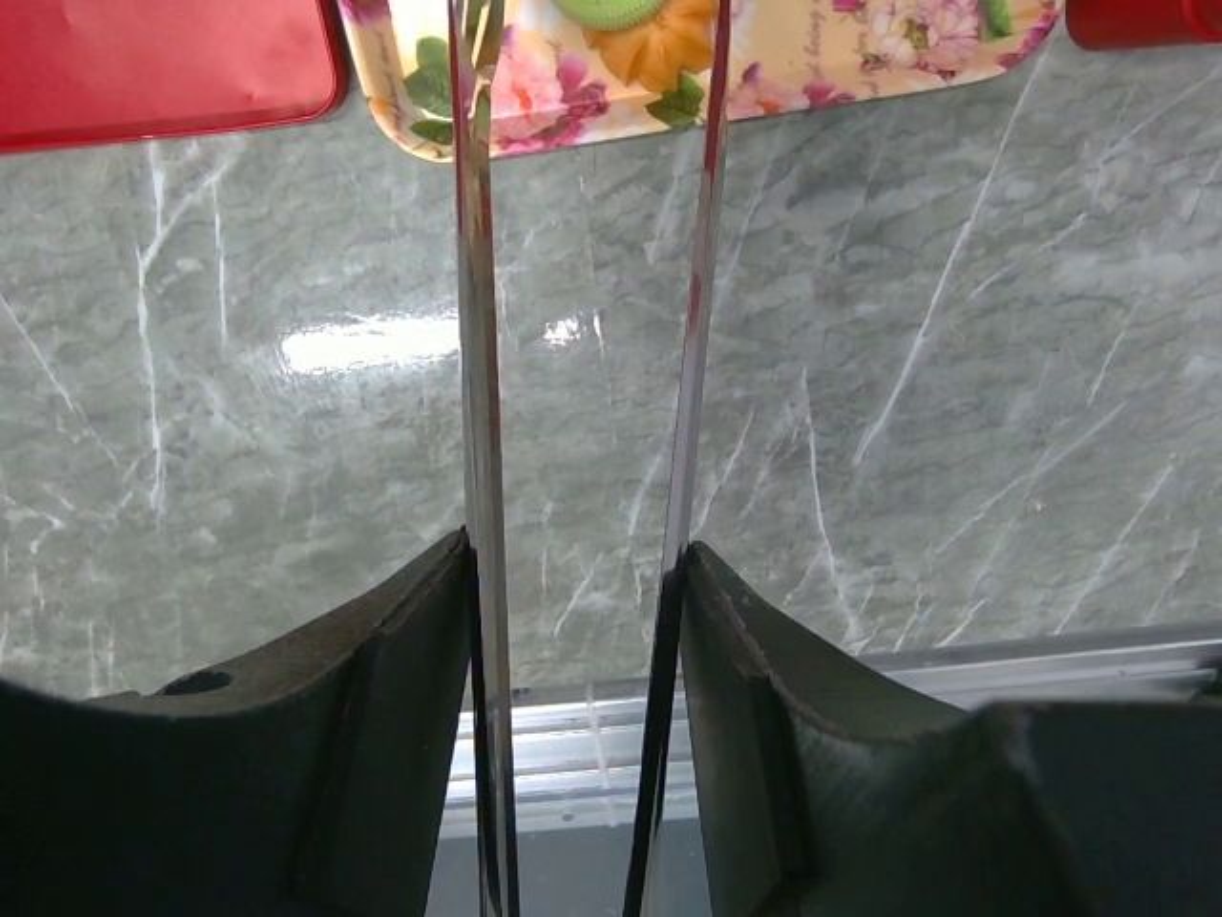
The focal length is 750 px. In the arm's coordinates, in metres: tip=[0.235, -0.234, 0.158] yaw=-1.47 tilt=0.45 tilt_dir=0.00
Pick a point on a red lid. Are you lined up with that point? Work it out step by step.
Red lid: pixel (96, 71)
Spot straight below the gripper: (578, 344)
Error right in the image ~ -0.157 m
Error up in the image ~ 0.091 m
Image right, in the arm's axes = (cos(yaw), sin(yaw)) = (cos(-1.47), sin(-1.47)) = (0.101, -0.995)
Image up, in the arm's axes = (-sin(yaw), cos(yaw)) = (0.995, 0.101)
Move = error right * image right + error up * image up = -0.157 * (0.101, -0.995) + 0.091 * (0.995, 0.101) = (0.075, 0.165) m
New position = tip + move = (0.235, -0.234) + (0.075, 0.165) = (0.310, -0.069) m
Length of the move = sqrt(0.075**2 + 0.165**2) = 0.181 m
Lined up (within 0.02 m)? 0.181 >= 0.02, so no
